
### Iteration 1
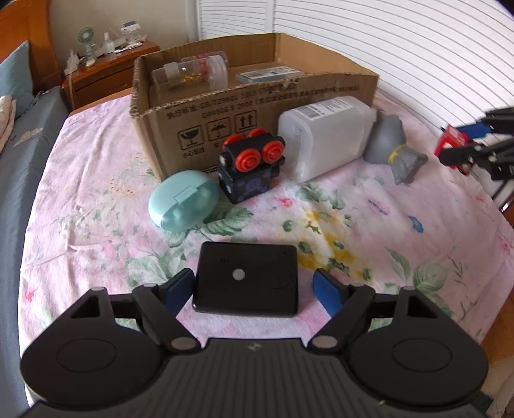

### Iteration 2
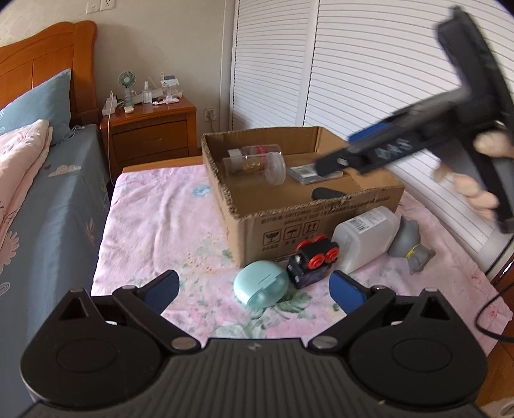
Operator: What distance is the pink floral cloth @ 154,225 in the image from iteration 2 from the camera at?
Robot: The camera is separated from the pink floral cloth @ 154,225 in the image from iteration 2 by 12.4 inches.
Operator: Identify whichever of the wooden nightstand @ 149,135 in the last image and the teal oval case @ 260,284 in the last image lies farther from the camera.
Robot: Of the wooden nightstand @ 149,135 in the last image and the teal oval case @ 260,284 in the last image, the one sitting further away is the wooden nightstand.
